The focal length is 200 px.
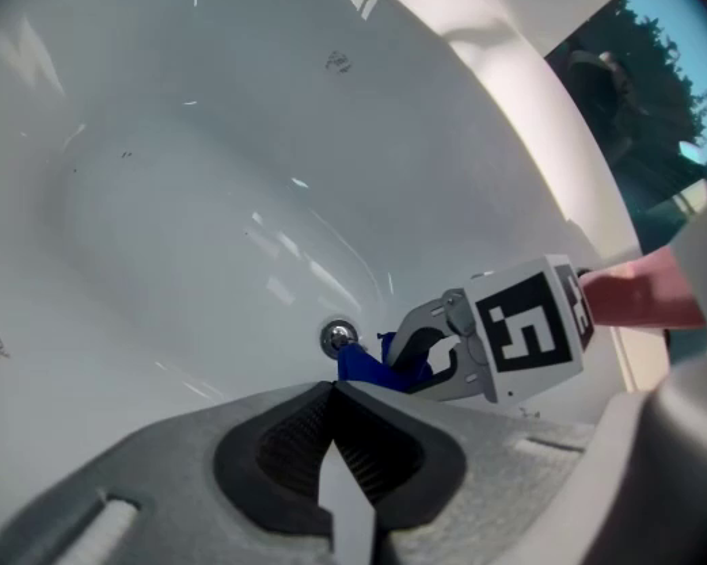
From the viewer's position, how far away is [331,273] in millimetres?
352

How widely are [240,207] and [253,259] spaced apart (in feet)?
0.314

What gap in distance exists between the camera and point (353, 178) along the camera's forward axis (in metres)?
0.325

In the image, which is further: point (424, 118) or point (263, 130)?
point (263, 130)

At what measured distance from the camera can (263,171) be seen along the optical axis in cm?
32.6

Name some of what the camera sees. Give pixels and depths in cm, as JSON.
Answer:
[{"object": "cloth", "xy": [376, 365], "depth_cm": 22.2}]

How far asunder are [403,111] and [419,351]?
1.067 feet

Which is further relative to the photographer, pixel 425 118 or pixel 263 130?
pixel 263 130

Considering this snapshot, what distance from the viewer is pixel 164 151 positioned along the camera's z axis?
25.1cm

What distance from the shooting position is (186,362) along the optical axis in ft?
0.727

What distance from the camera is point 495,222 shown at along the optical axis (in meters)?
0.281

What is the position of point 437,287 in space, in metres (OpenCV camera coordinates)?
(0.145, 0.009, 0.343)

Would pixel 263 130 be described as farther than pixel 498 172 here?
Yes

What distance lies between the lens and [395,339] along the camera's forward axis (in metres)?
0.219

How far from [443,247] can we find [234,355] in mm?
367

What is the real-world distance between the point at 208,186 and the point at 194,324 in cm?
23.4

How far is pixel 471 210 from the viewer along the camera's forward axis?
0.290 m

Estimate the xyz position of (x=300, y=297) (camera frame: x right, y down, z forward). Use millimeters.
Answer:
(-85, 24, 320)
